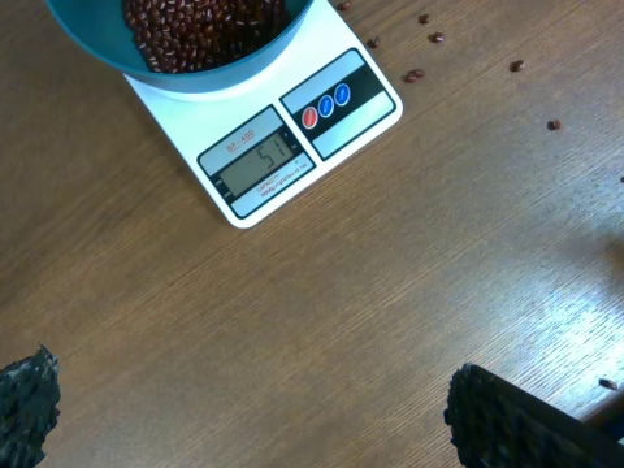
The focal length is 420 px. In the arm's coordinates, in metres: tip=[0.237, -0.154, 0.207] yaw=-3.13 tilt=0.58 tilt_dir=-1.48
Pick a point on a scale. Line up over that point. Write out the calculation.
Scale: pixel (264, 134)
Going straight down, the gripper lands at: (274, 316)
Error right in the image ≈ -0.007 m
Error up in the image ≈ 0.129 m
Image right, in the arm's axes = (cos(yaw), sin(yaw)) = (cos(-3.13), sin(-3.13)) = (-1.000, -0.012)
Image up, in the arm's axes = (-sin(yaw), cos(yaw)) = (0.012, -1.000)
Move = error right × image right + error up × image up = -0.007 × (-1.000, -0.012) + 0.129 × (0.012, -1.000) = (0.009, -0.129) m
Target = tip + move = (0.237, -0.154) + (0.009, -0.129) = (0.246, -0.283) m
Distance to move = √(0.009² + (-0.129)²) = 0.129 m
Lined up already (within 0.02 m)? 0.129 ≥ 0.02, so no
